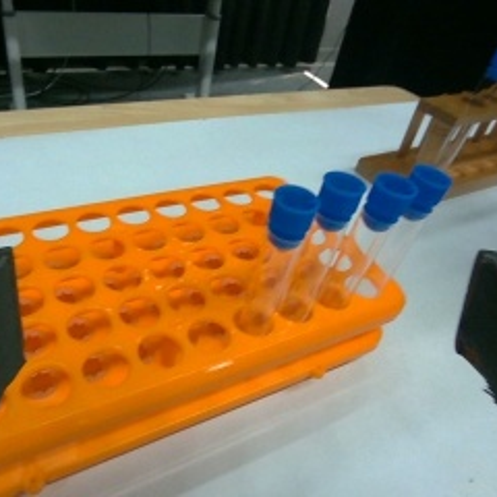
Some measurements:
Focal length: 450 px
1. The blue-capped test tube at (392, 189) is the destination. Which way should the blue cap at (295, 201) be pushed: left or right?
right
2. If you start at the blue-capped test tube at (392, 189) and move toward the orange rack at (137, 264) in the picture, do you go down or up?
down
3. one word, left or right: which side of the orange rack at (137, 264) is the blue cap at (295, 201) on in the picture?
right
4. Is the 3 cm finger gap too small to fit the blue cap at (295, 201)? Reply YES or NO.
NO.
